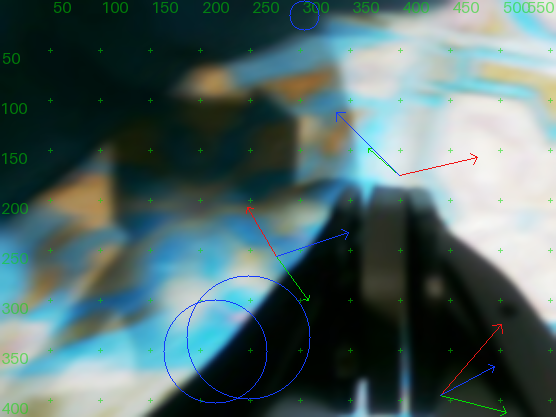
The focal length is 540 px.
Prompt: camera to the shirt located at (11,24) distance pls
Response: 12.0 cm

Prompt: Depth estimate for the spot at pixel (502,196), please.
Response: 14.0 cm

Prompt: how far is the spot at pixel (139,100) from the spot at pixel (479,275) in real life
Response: 8.2 cm

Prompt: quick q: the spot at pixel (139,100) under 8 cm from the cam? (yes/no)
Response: no

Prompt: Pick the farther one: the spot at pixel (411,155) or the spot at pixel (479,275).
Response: the spot at pixel (411,155)

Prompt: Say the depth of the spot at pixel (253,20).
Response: 12.3 cm

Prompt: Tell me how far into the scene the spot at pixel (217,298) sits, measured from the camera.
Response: 14.1 cm

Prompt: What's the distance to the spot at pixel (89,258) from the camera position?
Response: 13.5 cm

